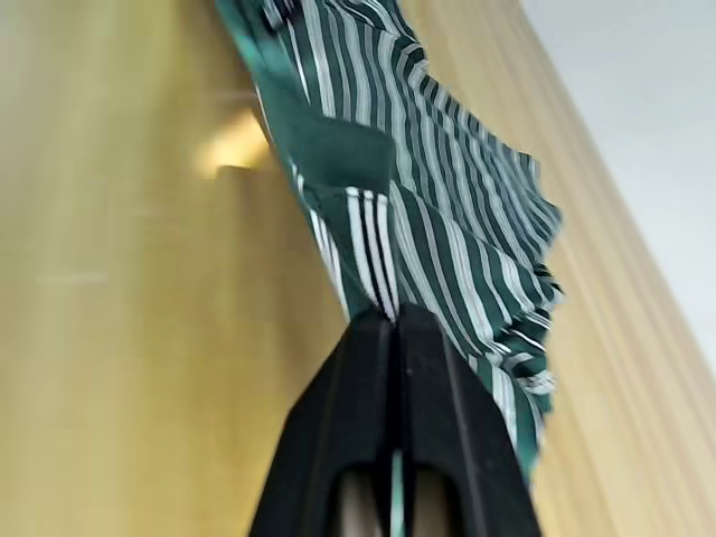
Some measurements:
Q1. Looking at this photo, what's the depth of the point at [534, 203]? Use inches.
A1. About 16.1 inches

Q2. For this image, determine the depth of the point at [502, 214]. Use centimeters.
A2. About 35.6 centimeters

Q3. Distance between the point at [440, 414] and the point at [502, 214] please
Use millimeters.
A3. About 337 millimeters

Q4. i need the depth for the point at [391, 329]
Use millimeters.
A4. About 79 millimeters

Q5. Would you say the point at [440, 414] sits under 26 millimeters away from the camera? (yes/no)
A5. No

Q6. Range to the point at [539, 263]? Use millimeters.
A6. About 358 millimeters

